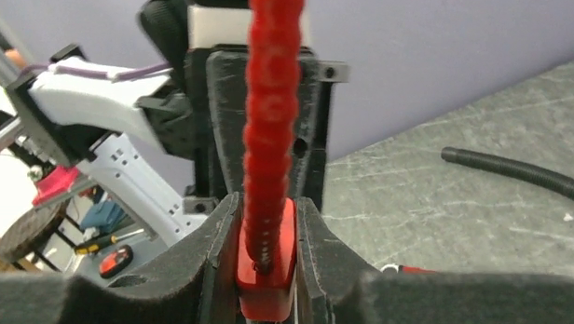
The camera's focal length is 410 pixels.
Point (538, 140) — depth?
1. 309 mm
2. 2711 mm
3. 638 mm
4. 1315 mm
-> 3
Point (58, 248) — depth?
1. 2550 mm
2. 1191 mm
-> 1
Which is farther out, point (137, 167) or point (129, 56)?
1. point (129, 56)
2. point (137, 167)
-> 1
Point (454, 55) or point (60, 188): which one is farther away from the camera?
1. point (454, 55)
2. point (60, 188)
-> 2
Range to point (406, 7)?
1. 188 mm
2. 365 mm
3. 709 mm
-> 3
